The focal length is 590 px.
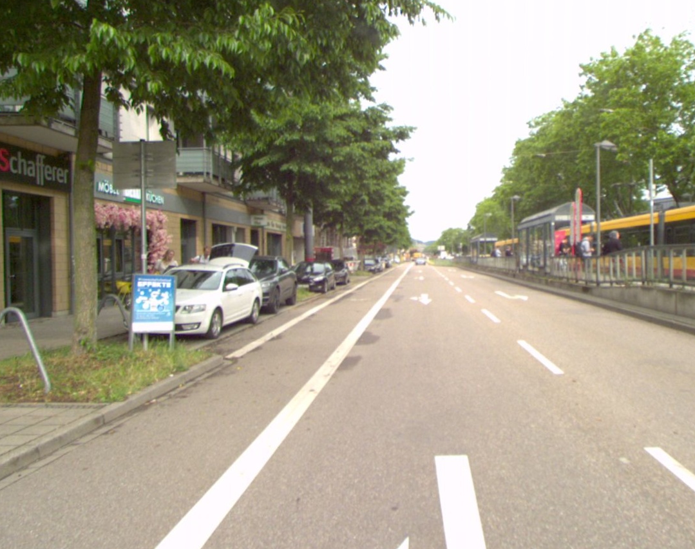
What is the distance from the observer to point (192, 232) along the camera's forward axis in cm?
2481

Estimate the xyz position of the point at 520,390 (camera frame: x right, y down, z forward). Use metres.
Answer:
(2.17, 1.43, 7.05)

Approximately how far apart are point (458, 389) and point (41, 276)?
473 inches

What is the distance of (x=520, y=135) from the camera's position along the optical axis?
195 feet

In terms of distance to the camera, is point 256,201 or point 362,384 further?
point 256,201

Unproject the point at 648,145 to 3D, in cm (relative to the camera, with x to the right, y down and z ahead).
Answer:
(2225, -950, 4047)

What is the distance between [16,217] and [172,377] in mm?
10494

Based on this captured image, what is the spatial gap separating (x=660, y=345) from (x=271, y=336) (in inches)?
317

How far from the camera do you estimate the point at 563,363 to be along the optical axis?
8.52 meters

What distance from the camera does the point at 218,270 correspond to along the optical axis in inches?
605

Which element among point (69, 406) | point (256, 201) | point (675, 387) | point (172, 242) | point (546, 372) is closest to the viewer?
point (675, 387)

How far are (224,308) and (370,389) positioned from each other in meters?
5.74

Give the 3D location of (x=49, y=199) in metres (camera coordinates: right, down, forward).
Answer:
(-7.08, -1.82, 15.24)

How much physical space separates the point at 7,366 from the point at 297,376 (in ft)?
14.0

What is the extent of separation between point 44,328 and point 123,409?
845 centimetres

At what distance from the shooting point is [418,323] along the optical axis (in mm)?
14493

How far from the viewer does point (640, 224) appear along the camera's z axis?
28.1m

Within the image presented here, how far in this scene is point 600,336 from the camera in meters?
10.9

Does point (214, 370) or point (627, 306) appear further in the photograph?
point (627, 306)

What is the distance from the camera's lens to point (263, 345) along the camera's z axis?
1196 centimetres

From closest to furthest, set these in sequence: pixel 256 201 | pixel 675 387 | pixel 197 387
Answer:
1. pixel 675 387
2. pixel 197 387
3. pixel 256 201

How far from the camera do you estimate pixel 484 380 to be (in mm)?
7739

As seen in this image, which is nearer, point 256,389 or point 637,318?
point 256,389
